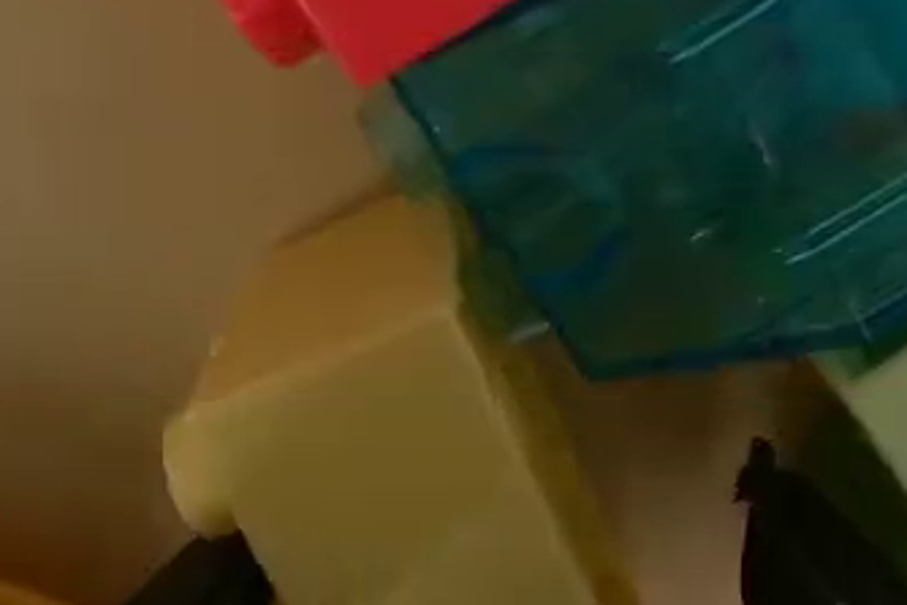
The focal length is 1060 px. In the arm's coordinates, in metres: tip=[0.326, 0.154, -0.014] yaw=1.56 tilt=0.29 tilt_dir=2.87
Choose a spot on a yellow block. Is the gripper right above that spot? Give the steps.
Yellow block: at (427, 533)
Spot straight below the gripper: (525, 533)
Error right in the picture ~ -0.008 m
Error up in the picture ~ 0.013 m
Picture right, in the arm's axes = (cos(yaw), sin(yaw)) = (cos(1.56), sin(1.56)) = (0.011, 1.000)
Picture up, in the arm's axes = (-sin(yaw), cos(yaw)) = (-1.000, 0.011)
Move = error right * picture right + error up * picture up = -0.008 * (0.011, 1.000) + 0.013 * (-1.000, 0.011) = (-0.013, -0.008) m
Target = tip + move = (0.326, 0.154) + (-0.013, -0.008) = (0.313, 0.146) m
Length of the move = sqrt((-0.013)**2 + (-0.008)**2) = 0.015 m
Lined up (within 0.02 m)? 0.015 < 0.02, so yes
